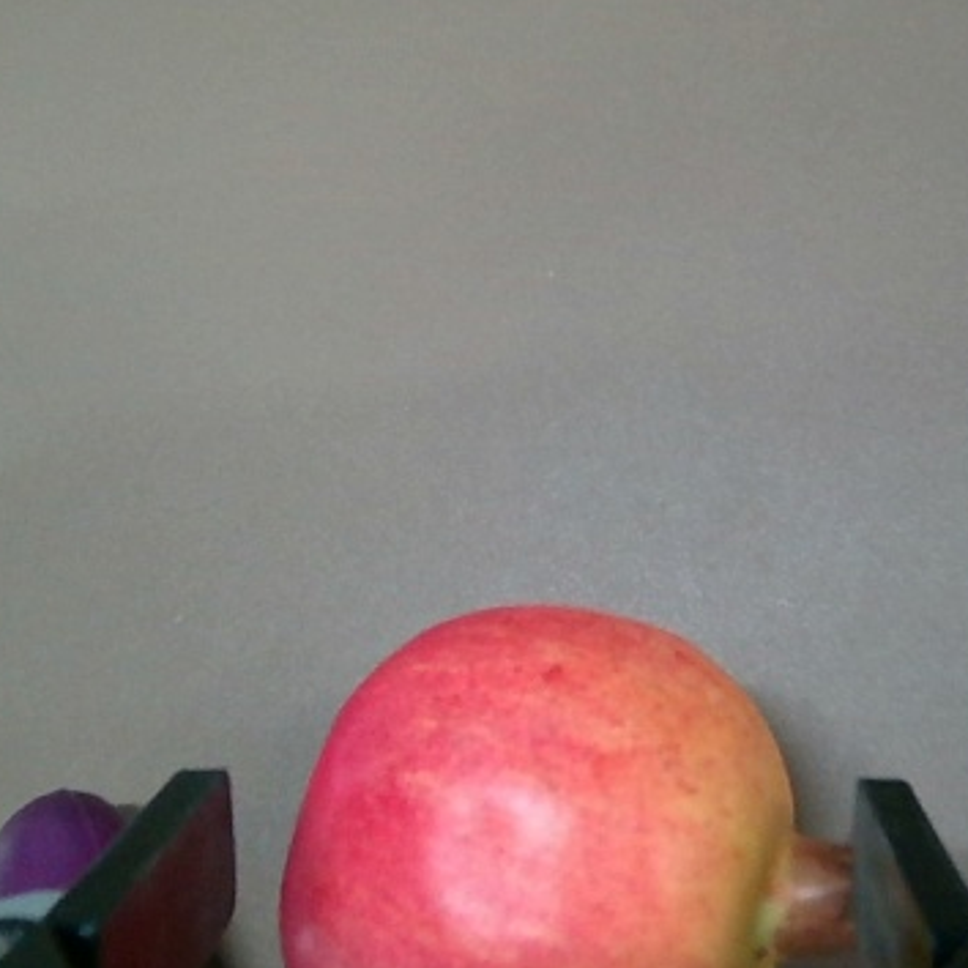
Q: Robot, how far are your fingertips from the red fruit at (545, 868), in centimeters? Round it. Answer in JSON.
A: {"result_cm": 2}
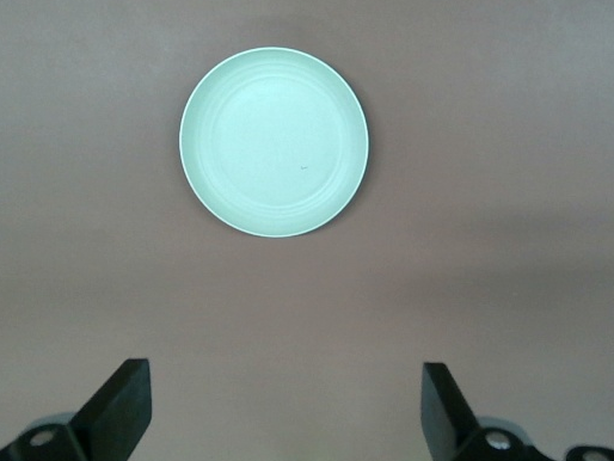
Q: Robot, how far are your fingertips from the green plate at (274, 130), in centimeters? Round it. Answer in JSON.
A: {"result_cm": 43}
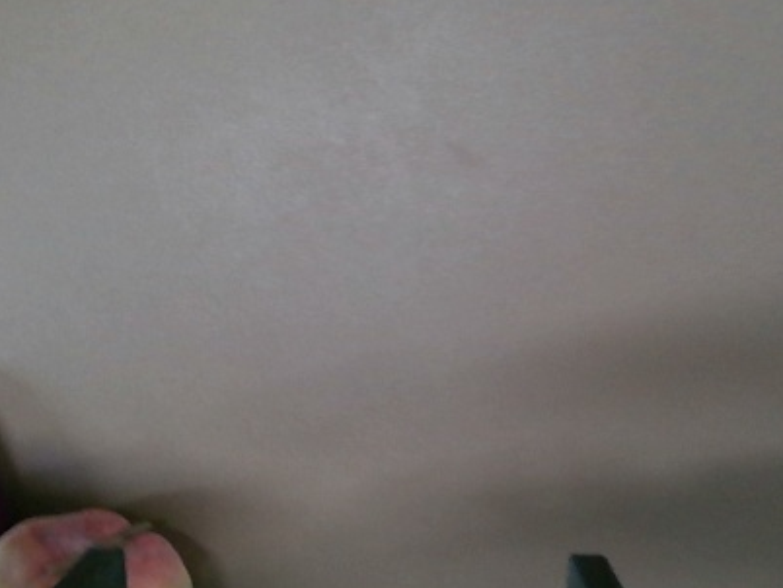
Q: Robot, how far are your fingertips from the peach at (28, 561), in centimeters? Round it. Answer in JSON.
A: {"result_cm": 17}
